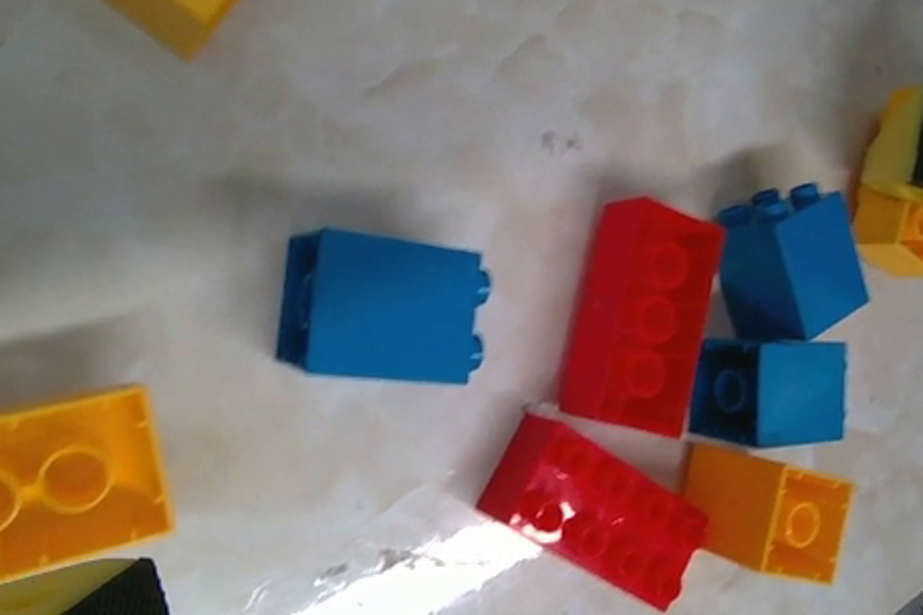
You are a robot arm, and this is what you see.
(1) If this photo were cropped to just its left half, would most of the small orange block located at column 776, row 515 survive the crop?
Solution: No.
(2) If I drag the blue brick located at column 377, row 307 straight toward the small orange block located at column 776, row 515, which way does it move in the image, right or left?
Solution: Right.
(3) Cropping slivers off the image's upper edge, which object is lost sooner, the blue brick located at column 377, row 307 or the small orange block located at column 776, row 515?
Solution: The blue brick.
